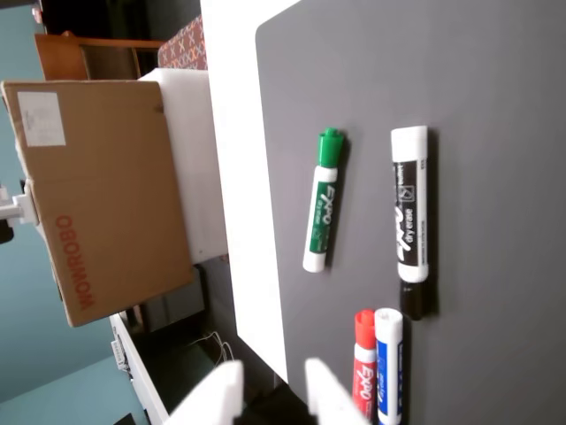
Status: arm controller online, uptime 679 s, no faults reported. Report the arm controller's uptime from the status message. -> 679 s
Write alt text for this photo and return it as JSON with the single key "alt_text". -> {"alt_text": "Dry erase markers on a grey mat, with a cardboard box in the background"}
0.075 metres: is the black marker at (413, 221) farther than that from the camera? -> yes
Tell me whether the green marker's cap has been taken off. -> No, the green marker still has its cap on.
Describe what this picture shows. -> Several dry erase markers lie on a grey mat on a white surface, with a cardboard box and blue walls in the background and the blurry tips of a gripper at the bottom edge.
